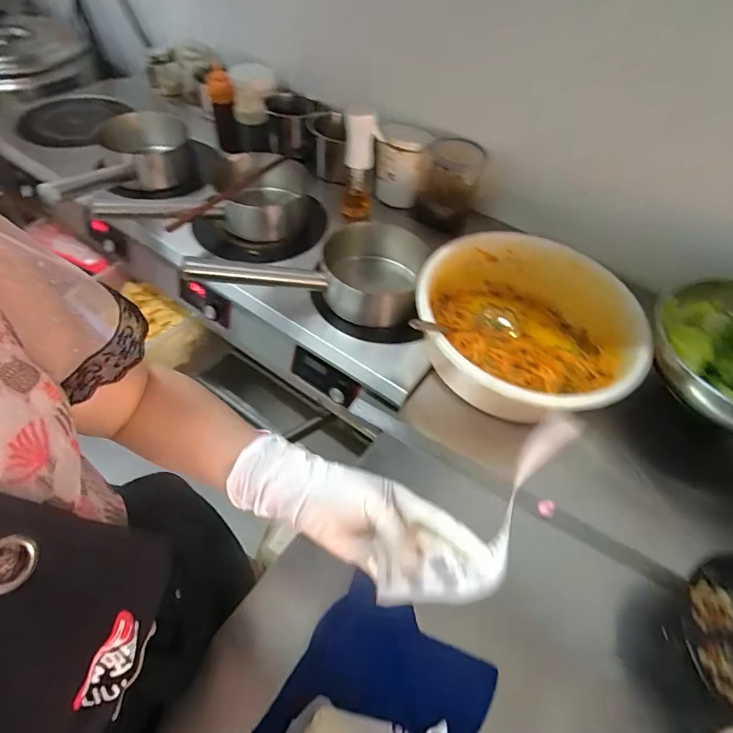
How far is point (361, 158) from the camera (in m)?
0.904
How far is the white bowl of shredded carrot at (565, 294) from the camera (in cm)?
74.2
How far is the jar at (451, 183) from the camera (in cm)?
98.9
